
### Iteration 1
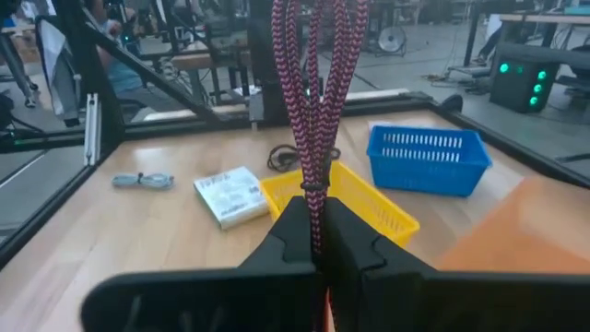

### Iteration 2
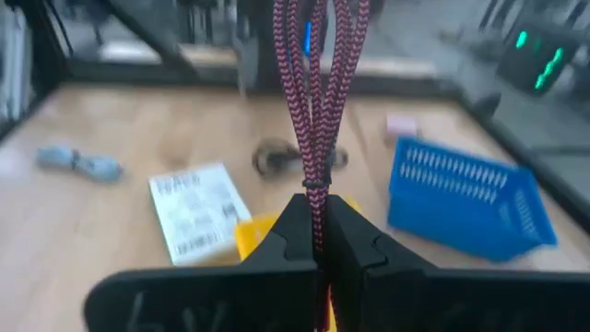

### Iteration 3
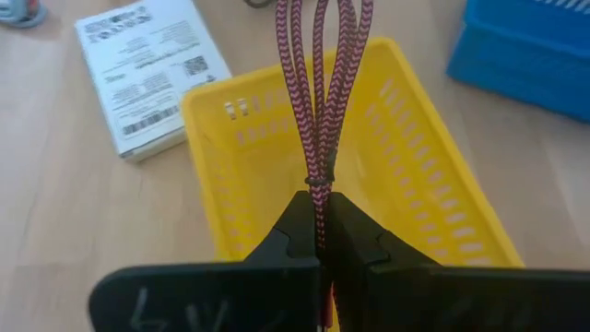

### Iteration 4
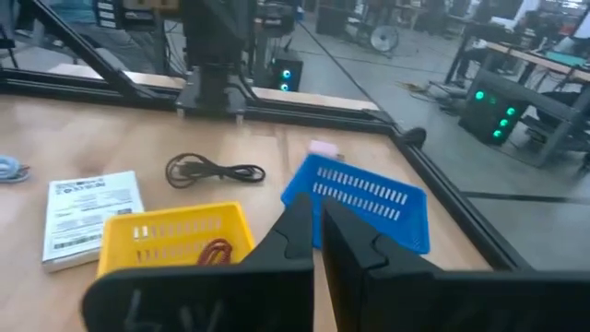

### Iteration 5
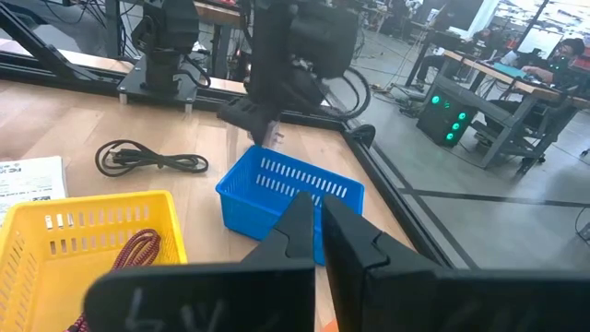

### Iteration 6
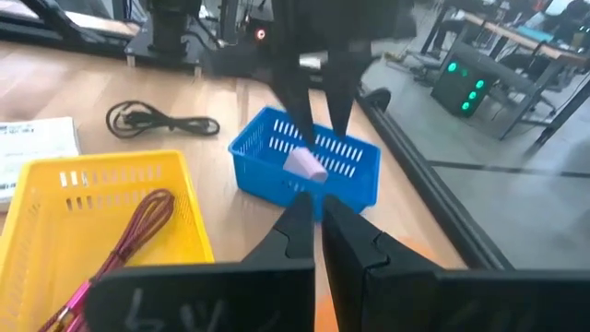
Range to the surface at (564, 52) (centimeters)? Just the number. 242.8
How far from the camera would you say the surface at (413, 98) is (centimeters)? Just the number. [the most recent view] 332.1
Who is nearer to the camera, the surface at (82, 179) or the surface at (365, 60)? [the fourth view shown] surface at (82, 179)
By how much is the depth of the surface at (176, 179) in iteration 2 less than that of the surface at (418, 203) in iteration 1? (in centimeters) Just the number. 6.1
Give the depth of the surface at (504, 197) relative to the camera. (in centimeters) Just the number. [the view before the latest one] 263.3
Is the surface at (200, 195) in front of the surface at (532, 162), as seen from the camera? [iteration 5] Yes
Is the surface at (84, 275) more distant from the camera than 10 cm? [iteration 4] Yes
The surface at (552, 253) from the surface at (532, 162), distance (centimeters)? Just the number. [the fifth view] 161.3
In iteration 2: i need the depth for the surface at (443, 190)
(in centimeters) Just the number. 37.9
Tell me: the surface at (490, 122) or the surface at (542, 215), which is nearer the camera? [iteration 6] surface at (542, 215)
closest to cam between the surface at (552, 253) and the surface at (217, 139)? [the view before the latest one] surface at (217, 139)
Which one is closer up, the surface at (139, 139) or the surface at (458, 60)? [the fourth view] surface at (139, 139)
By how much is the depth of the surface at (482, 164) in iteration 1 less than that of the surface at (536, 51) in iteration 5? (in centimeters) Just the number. 281.7
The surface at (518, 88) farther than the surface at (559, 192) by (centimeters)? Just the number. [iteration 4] 48.3
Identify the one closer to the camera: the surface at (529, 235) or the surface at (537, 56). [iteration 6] surface at (529, 235)
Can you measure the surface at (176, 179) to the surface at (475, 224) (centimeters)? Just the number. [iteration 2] 31.1
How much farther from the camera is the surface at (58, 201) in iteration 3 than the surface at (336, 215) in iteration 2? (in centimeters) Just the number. 9.5
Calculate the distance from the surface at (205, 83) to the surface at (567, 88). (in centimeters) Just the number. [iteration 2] 384.5
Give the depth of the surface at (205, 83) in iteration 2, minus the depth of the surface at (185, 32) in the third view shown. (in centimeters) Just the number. 31.2
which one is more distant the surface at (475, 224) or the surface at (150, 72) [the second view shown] surface at (150, 72)
